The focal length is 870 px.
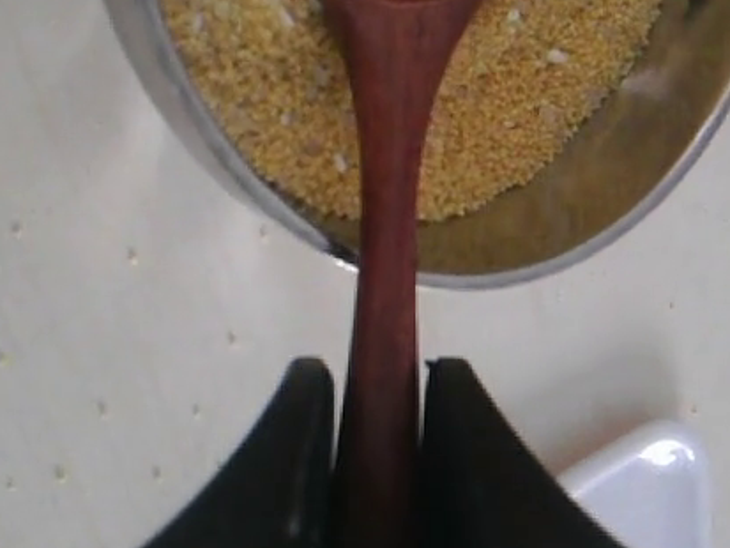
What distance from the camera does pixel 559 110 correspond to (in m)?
0.173

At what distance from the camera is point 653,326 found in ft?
0.933

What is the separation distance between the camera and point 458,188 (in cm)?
16.3

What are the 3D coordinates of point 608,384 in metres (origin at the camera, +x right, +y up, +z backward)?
(0.077, -0.035, -0.279)

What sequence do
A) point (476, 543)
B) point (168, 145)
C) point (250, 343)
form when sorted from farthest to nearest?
point (250, 343), point (168, 145), point (476, 543)

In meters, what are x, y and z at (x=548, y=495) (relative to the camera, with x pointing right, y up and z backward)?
(0.018, -0.021, -0.086)

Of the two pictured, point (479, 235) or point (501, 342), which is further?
point (501, 342)

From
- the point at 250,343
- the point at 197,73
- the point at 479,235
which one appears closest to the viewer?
the point at 197,73

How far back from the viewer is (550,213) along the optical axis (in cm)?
16.4

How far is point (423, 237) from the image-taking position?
15.3cm

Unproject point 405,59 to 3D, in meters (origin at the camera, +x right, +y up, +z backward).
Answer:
(0.006, 0.030, -0.118)

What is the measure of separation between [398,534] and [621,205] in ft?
0.295

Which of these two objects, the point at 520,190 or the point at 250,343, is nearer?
the point at 520,190

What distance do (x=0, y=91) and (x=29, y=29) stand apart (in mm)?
12

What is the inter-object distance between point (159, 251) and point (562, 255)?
83mm

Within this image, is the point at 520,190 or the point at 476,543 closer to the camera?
the point at 476,543

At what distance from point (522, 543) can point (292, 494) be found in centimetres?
2.2

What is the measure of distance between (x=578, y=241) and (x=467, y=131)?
2.9 cm

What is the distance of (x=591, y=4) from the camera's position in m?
0.172

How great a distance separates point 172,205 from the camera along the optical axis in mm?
182

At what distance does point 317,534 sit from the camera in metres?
0.089

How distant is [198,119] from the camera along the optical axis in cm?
11.2

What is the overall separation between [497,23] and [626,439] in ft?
0.537
